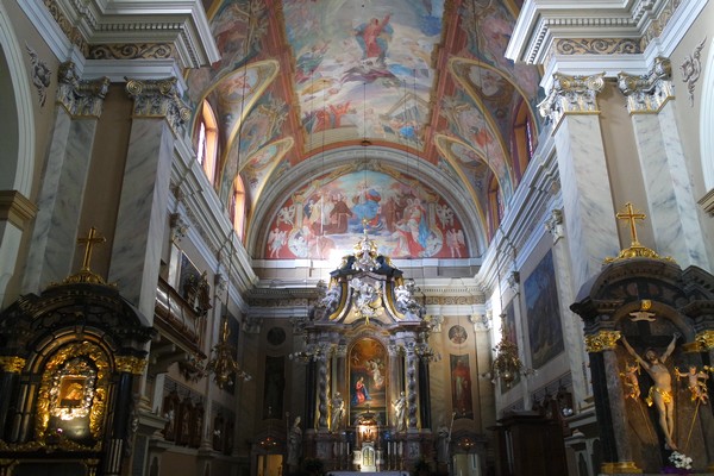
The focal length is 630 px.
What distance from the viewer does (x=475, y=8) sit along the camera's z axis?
497 inches

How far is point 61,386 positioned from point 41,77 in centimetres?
407

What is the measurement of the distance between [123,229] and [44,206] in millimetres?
1014

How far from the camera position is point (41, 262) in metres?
8.07

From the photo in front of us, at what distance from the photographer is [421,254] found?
20.8 m

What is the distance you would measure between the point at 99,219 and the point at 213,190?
19.7ft

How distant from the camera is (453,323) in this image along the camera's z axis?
19750 millimetres

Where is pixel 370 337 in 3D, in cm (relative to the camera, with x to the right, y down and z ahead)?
(39, 284, 1814)

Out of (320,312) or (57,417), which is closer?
(57,417)

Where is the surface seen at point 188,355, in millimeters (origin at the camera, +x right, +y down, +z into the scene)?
(-2792, 1943, 10523)

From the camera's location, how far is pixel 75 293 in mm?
7312

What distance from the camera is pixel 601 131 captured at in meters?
8.91

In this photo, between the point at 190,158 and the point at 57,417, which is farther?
the point at 190,158

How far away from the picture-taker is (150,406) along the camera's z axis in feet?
33.7

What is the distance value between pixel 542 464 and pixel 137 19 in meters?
9.88

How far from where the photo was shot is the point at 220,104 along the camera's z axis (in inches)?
586

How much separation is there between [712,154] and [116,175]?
7.85m

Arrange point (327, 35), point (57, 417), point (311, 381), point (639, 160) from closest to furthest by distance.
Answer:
point (57, 417) → point (639, 160) → point (327, 35) → point (311, 381)

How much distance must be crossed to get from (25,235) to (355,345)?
11456mm

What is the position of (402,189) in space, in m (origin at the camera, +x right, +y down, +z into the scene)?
(1.54, -1.62, 21.28)

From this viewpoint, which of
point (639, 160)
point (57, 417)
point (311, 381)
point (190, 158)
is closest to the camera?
point (57, 417)

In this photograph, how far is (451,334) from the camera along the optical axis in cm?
1956
